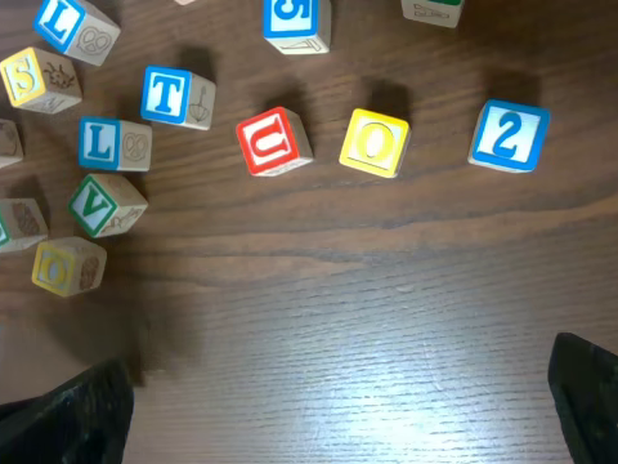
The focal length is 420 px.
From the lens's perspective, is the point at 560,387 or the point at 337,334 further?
the point at 337,334

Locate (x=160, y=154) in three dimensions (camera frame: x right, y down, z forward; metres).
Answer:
(-0.099, -0.052, 0.283)

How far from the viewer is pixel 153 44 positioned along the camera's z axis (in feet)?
0.906

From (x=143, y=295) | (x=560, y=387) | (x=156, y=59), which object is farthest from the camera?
(x=143, y=295)

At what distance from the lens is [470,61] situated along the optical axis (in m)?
0.224

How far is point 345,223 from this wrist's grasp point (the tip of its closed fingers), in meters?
0.165

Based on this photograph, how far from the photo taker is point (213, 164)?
0.897 feet

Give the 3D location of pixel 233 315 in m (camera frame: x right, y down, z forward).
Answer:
(-0.050, 0.055, 0.281)

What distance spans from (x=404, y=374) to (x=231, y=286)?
0.407ft

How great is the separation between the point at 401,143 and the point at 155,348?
0.222 metres

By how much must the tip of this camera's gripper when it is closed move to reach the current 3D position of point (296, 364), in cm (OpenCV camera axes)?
(-1.2, 5.1, 17.8)

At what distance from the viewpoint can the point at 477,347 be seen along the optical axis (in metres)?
0.240

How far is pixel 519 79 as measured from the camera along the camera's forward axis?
0.717 feet

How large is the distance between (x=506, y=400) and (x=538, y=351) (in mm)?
35

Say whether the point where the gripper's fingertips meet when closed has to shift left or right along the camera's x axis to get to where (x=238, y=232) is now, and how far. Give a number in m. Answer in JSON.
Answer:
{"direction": "left", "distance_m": 0.049}

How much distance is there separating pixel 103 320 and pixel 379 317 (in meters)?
0.202

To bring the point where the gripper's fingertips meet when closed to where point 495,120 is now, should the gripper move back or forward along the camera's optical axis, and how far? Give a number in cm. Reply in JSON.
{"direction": "forward", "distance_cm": 10.2}

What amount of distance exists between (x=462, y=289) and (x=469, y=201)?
0.051 meters

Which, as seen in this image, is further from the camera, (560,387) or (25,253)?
(25,253)

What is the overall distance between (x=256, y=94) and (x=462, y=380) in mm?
214

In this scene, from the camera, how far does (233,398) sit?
28.9 centimetres

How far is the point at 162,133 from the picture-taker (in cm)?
28.1

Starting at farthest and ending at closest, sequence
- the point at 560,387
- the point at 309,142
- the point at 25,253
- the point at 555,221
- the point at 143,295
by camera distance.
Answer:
the point at 25,253 → the point at 143,295 → the point at 309,142 → the point at 555,221 → the point at 560,387

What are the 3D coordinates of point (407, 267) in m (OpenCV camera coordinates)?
(0.059, 0.021, 0.246)

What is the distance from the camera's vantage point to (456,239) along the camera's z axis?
9.32 inches

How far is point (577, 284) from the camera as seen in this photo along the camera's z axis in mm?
221

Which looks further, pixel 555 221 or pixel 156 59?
pixel 156 59
